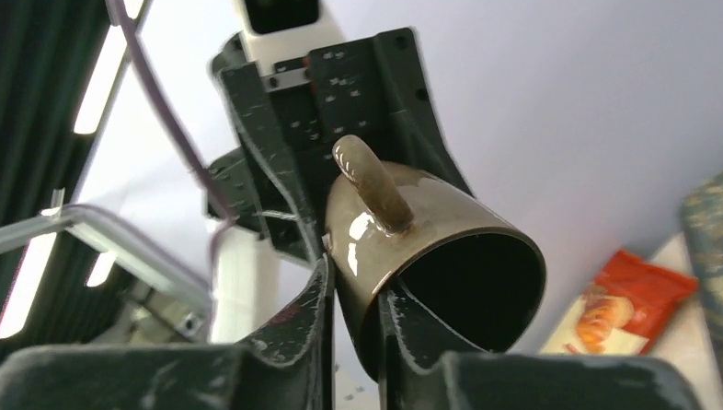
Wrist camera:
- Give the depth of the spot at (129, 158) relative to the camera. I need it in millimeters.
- It's 792 millimeters away.
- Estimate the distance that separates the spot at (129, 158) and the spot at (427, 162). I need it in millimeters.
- roughly 782 millimeters
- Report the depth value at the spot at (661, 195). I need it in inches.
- About 24.1 inches.
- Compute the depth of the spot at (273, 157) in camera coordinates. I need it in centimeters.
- The camera is 18.3 centimeters from the spot at (273, 157).
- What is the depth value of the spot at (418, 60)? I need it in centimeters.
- I'd say 21.1 centimeters.
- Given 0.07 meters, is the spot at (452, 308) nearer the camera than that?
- No
